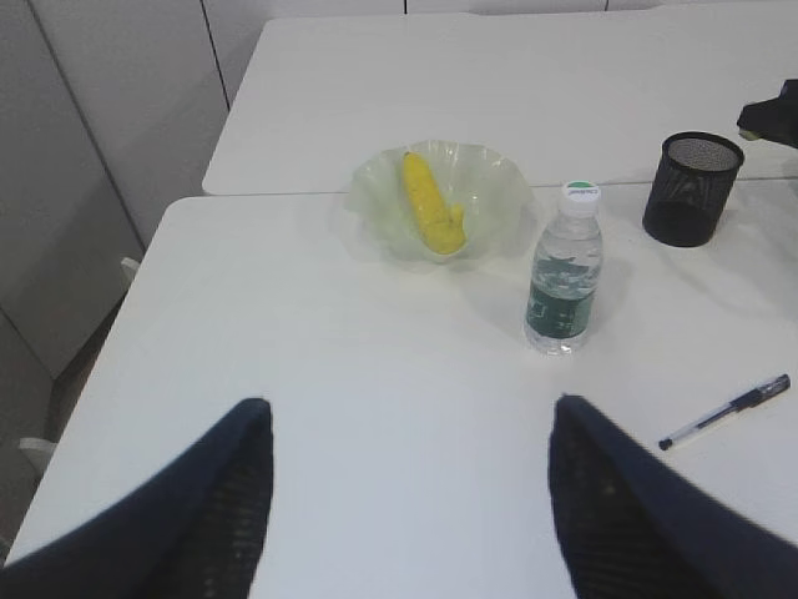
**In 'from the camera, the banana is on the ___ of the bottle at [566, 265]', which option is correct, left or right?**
left

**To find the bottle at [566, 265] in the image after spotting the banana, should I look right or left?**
right

